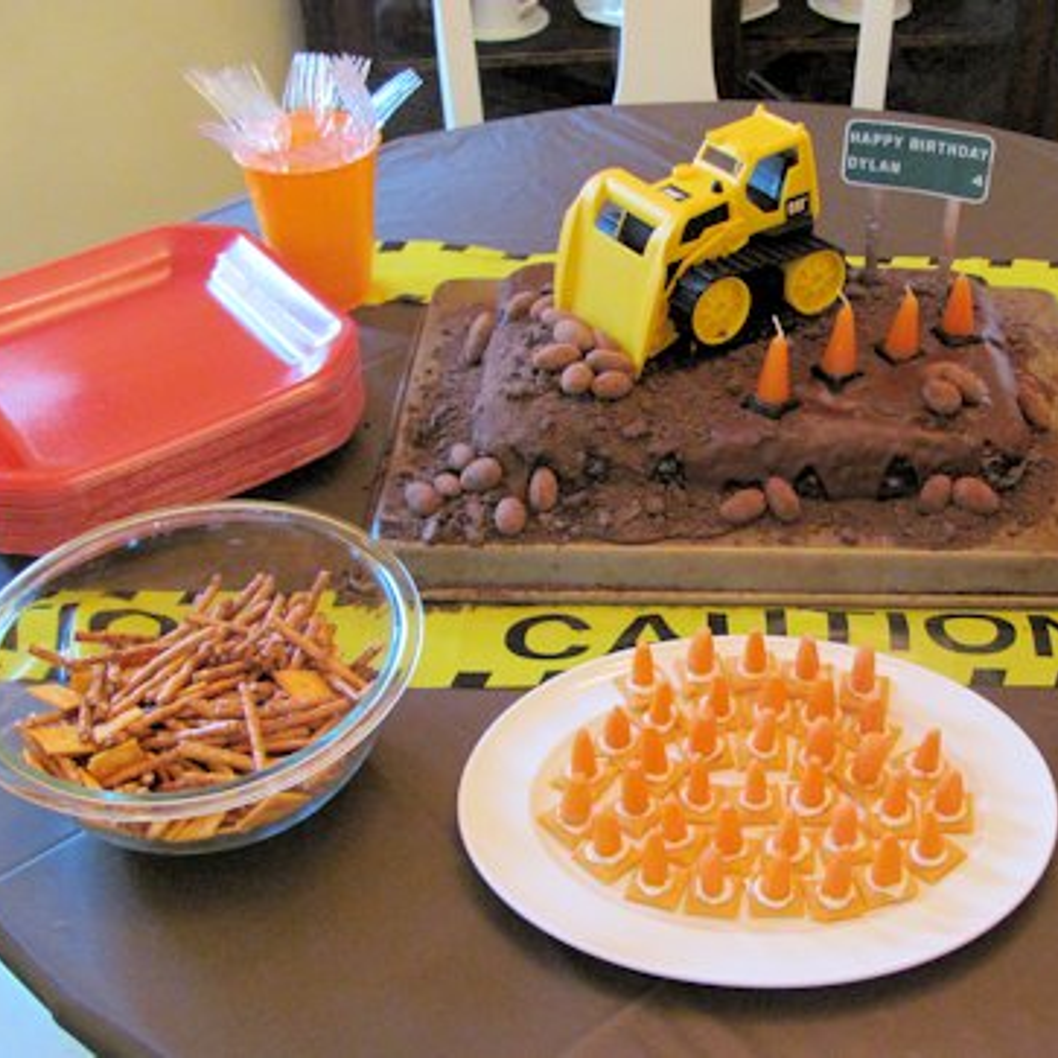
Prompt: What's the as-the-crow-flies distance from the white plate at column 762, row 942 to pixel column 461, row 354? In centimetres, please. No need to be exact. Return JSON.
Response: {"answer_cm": 50}

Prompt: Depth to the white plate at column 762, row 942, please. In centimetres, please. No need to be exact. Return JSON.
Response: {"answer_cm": 109}

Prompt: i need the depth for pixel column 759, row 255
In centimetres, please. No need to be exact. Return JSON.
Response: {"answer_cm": 136}

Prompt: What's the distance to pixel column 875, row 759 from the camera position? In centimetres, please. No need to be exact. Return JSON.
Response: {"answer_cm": 115}

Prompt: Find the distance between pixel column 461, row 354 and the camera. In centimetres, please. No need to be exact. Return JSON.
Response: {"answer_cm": 143}

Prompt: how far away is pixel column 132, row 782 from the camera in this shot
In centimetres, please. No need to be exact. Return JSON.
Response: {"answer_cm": 110}

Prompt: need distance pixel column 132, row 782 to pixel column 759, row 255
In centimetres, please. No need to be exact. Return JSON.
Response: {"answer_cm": 49}

